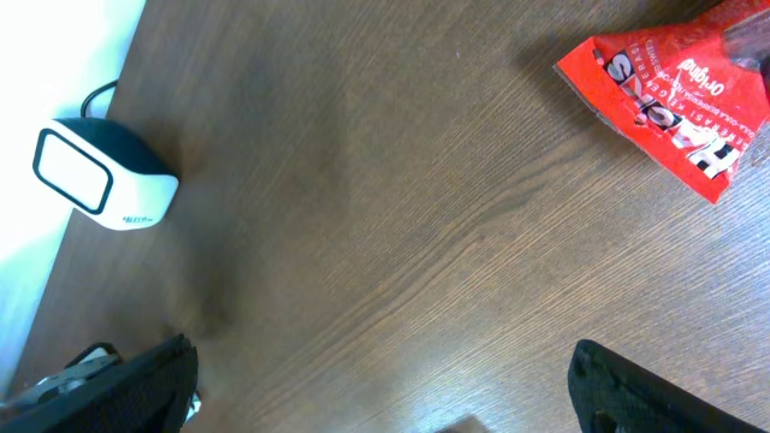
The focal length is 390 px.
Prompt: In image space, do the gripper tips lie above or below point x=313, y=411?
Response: above

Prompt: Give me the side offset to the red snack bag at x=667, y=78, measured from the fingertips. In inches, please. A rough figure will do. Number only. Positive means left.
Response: -6

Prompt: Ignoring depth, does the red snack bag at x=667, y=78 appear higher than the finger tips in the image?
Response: yes

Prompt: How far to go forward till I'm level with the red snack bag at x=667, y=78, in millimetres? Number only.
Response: 150

